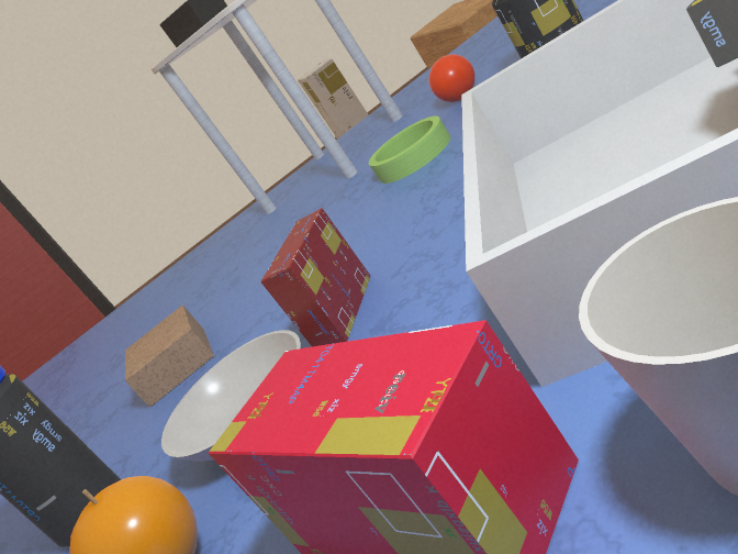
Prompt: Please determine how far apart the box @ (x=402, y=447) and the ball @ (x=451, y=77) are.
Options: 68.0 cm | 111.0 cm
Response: 68.0 cm

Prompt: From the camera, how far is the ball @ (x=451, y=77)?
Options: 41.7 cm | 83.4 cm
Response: 83.4 cm

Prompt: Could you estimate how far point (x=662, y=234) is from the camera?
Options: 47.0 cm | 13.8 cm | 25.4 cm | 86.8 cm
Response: 25.4 cm

